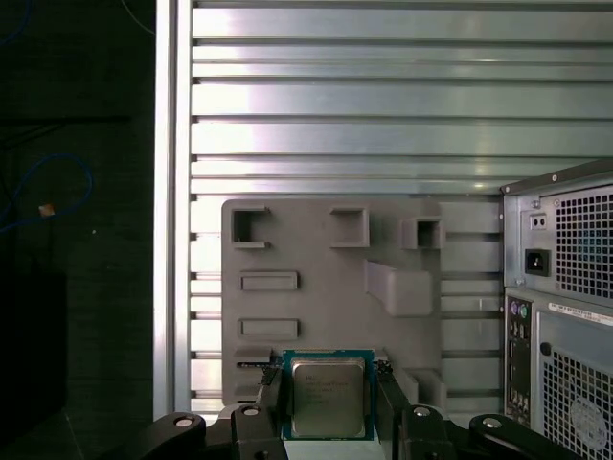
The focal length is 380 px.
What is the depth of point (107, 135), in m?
1.233
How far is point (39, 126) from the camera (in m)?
1.163
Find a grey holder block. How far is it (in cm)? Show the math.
Position in the image: (403, 291)
Endpoints: (398, 270), (398, 316)
Size in the image = 316 - 270 = 46 px
Actual size ~ 2.9 cm
Depth = focal length * actual size / size in the image = 380 * 2.9 / 46 = 24.0 cm
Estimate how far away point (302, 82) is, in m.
0.388
